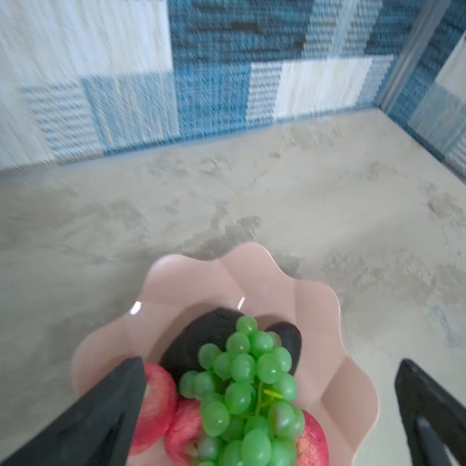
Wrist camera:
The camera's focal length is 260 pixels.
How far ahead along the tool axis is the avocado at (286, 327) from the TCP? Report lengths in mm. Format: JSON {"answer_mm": 134}
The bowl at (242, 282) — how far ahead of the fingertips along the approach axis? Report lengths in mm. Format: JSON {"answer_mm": 184}
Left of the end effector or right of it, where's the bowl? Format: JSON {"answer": "left"}
